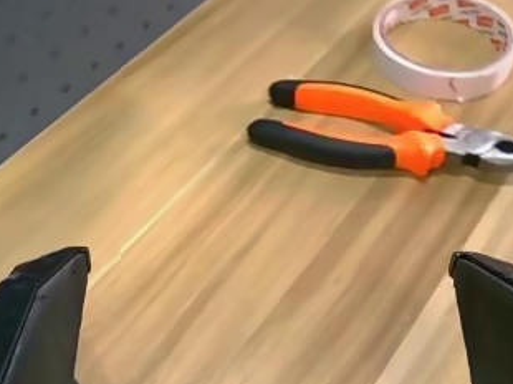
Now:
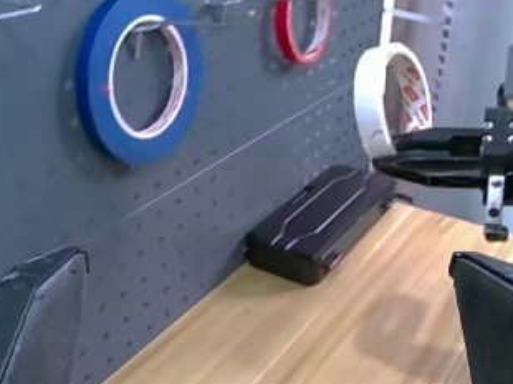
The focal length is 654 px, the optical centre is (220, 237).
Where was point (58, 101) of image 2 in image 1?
out of view
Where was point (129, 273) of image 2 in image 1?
out of view
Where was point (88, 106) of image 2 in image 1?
out of view
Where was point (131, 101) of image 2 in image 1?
out of view
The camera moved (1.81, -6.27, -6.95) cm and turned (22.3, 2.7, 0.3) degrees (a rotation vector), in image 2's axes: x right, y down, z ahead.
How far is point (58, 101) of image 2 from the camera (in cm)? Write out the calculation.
Same point in image 1: out of view, so can't triangulate
Estimated depth ≈ 39.6 cm
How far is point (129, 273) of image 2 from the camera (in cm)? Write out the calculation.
Same point in image 1: out of view, so can't triangulate
Estimated depth ≈ 50.0 cm
